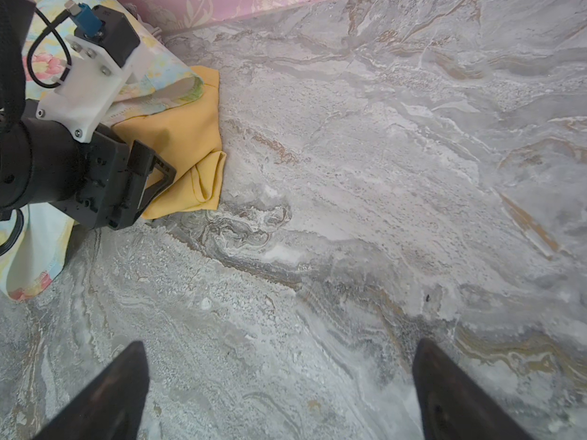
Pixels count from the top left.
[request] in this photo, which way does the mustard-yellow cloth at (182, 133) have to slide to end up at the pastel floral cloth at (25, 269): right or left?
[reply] left
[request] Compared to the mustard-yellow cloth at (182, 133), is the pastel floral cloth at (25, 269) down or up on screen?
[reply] down
